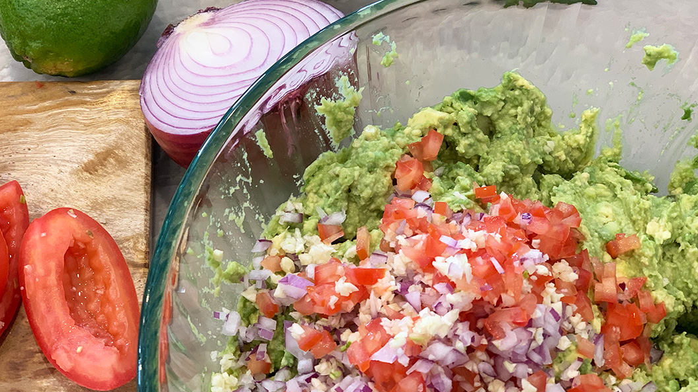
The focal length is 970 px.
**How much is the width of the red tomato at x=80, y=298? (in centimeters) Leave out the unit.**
3.8

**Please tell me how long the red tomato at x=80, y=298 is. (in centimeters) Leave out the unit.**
6.5

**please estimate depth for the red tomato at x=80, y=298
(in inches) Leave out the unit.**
13.7

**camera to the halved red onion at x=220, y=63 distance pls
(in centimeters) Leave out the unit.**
37.0

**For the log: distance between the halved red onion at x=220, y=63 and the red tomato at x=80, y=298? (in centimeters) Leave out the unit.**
10.2

